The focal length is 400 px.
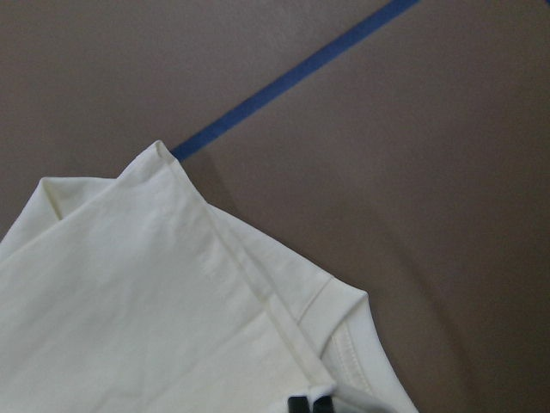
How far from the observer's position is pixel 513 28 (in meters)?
0.243

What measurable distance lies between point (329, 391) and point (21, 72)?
29.2 cm

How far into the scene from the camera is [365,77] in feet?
0.826

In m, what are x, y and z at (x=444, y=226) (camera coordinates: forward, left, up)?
(0.239, -0.101, -0.013)

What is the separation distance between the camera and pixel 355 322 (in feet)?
0.777

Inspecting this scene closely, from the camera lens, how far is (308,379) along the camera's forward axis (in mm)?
234

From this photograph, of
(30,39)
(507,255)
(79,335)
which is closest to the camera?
(507,255)

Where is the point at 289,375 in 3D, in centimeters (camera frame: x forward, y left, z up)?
(23.6, -0.8, -10.1)

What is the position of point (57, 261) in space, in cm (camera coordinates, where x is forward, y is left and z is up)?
(25.8, 14.2, -3.7)

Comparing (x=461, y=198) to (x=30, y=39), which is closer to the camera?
(x=461, y=198)

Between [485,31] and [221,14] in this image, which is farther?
[221,14]

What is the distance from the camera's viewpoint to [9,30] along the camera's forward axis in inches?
11.31

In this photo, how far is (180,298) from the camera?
0.248 meters

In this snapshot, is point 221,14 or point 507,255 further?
point 221,14

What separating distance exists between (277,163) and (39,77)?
0.597 feet

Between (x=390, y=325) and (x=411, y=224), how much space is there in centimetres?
6.2

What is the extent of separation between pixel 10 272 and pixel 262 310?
0.556 feet

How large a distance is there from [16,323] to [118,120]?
149mm

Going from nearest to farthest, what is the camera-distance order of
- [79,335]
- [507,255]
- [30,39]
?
[507,255] < [79,335] < [30,39]

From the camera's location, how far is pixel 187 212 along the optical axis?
249mm

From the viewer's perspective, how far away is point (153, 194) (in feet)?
0.834

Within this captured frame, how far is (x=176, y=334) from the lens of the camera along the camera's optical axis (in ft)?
0.810

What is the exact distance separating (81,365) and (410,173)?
0.789ft
